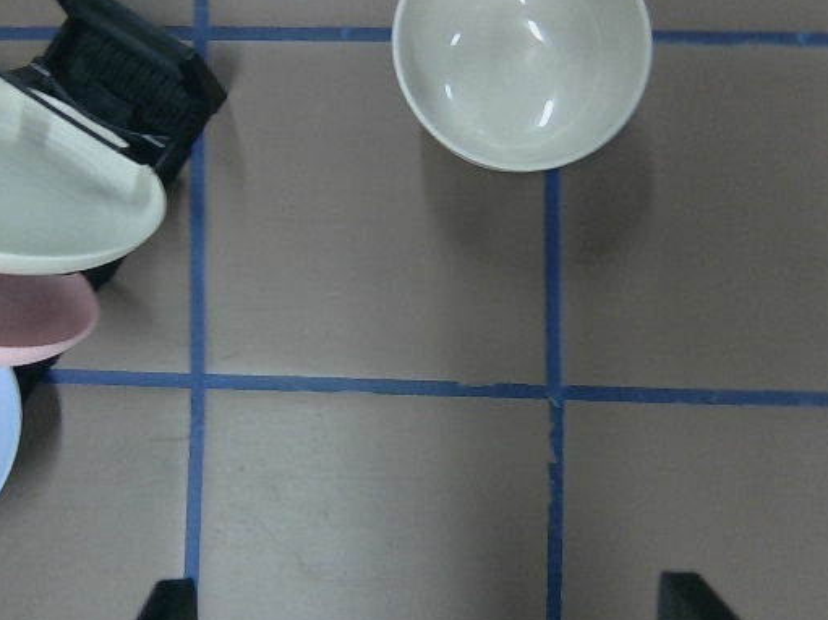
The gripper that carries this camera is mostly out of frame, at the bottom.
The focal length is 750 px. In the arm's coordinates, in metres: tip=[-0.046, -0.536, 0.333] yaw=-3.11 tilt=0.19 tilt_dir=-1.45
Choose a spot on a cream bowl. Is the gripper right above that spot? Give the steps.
Cream bowl: at (524, 26)
Where the gripper would land: (398, 447)
Gap right in the picture ≈ 0.089 m
Gap up in the picture ≈ 0.274 m
Picture right, in the arm's axes = (cos(yaw), sin(yaw)) = (cos(-3.11), sin(-3.11)) = (-1.000, -0.032)
Picture up, in the arm's axes = (-sin(yaw), cos(yaw)) = (0.032, -1.000)
Move = gap right · picture right + gap up · picture up = 0.089 · (-1.000, -0.032) + 0.274 · (0.032, -1.000) = (-0.080, -0.277) m
Goal = tip + move = (-0.046, -0.536) + (-0.080, -0.277) = (-0.126, -0.813) m
Length of the move = √((-0.080)² + (-0.277)²) = 0.288 m
Lined up (within 0.02 m)? 0.288 ≥ 0.02, so no
